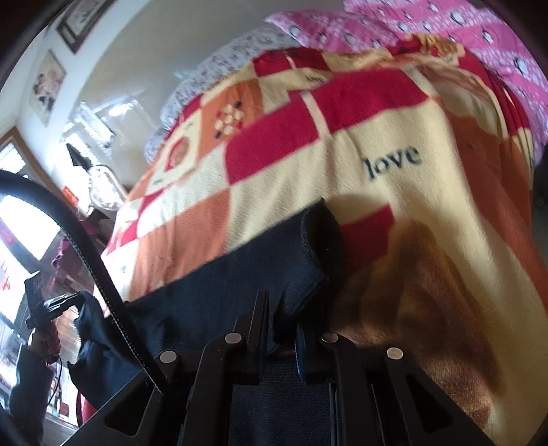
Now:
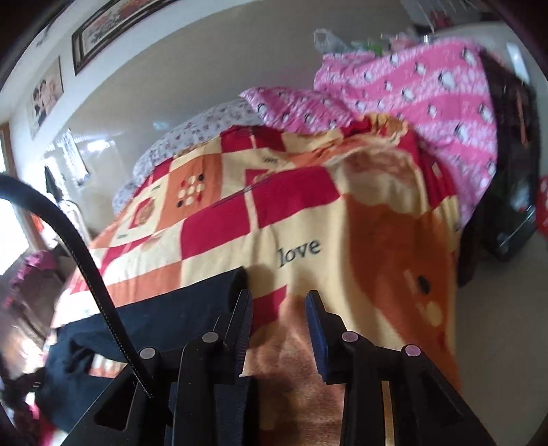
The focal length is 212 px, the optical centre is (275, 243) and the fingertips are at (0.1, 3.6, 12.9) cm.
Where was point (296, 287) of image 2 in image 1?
[403, 205]
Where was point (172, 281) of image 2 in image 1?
[219, 213]
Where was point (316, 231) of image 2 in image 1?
[410, 136]
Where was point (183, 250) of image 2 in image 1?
[230, 174]
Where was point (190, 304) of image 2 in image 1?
[251, 258]
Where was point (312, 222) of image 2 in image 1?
[401, 126]
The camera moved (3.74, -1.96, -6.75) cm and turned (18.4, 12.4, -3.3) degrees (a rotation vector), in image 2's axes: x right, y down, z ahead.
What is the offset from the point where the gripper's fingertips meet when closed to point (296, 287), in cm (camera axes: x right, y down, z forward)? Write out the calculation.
In image 1: (403, 205)
Lens distortion: too large to triangulate
Depth: about 21.0 cm
Right of the camera = (x - centre x) * depth / focal length = (296 - 275) * 21.0 / 212 = 2.1 cm
Down from the camera = (y - centre y) * depth / focal length = (287 - 243) * 21.0 / 212 = 4.4 cm
Offset = (right, down, depth) - fingertips = (2.1, 4.4, 21.0) - (0.1, 3.6, 12.9) = (2.0, 0.8, 8.1) cm
Between the fingers? no
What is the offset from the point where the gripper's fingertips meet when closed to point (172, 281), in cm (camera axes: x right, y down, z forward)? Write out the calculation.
In image 1: (219, 213)
Lens distortion: too large to triangulate
Depth: about 30.1 cm
Right of the camera: about -16.1 cm
Down from the camera: about 6.0 cm
Offset = (right, down, depth) - fingertips = (-16.1, 6.0, 30.1) - (0.1, 3.6, 12.9) = (-16.2, 2.4, 17.2) cm
Between the fingers? no
